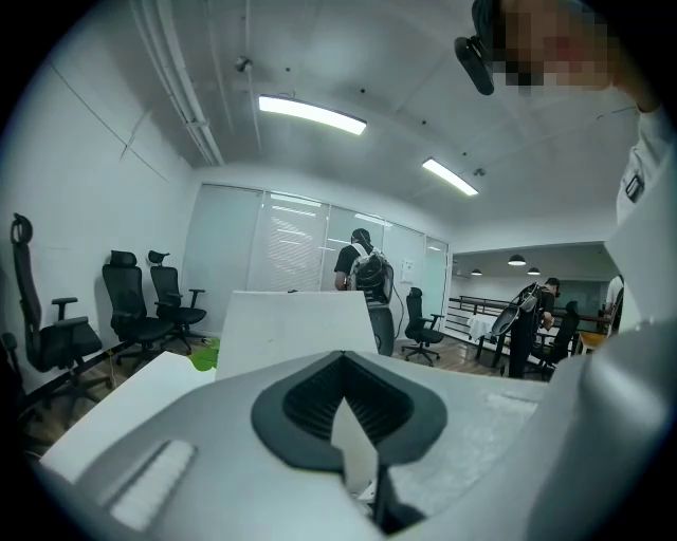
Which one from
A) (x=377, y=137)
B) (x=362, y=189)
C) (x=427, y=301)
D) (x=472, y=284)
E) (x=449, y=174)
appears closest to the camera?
(x=449, y=174)

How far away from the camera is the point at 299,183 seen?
7.644 ft

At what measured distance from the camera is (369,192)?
2713mm

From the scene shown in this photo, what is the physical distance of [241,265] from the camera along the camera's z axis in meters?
2.07

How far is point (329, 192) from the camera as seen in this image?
2.48m

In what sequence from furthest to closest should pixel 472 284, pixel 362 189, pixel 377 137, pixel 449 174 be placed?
pixel 472 284, pixel 362 189, pixel 377 137, pixel 449 174

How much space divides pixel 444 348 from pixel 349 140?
4037 millimetres

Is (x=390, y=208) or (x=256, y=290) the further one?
(x=390, y=208)

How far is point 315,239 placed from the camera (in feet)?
7.93

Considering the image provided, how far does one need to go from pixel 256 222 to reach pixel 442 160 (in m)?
3.29

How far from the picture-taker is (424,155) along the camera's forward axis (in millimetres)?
2227

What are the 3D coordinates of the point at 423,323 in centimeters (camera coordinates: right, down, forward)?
(118.2, 74.6, 205.7)

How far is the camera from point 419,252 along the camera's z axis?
3092mm

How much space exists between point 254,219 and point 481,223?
4581 mm

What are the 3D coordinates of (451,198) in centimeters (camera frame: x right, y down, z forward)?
(271.7, -180.2, 325.5)

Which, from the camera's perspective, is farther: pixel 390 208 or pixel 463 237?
pixel 463 237

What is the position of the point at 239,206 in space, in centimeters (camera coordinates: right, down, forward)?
(-149.2, -96.6, 205.1)

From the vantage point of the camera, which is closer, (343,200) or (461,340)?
(343,200)

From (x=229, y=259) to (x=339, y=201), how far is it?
6.326 feet

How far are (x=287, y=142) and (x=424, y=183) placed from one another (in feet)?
9.29

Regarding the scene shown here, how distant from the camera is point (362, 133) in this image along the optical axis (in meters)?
2.01

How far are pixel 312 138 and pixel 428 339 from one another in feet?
11.75

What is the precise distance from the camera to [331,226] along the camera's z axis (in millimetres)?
2492
